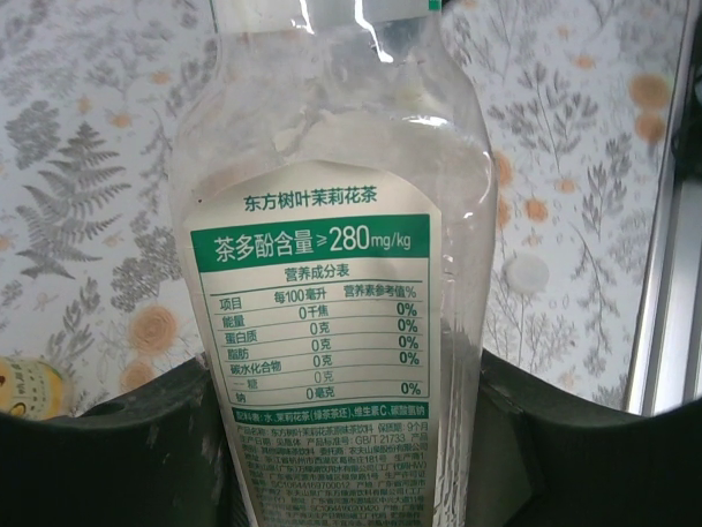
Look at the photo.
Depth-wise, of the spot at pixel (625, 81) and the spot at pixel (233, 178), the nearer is the spot at pixel (233, 178).
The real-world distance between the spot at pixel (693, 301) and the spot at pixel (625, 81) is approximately 22.0 cm.
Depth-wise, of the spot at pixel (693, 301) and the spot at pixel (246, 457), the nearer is the spot at pixel (246, 457).
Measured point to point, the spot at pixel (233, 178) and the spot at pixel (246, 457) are 5.5 cm apart.
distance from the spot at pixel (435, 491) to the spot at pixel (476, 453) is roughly 1.3 cm
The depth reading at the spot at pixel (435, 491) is 9.1 cm.
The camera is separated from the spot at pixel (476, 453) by 8.7 cm.
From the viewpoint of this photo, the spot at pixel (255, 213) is 7.4 cm away.
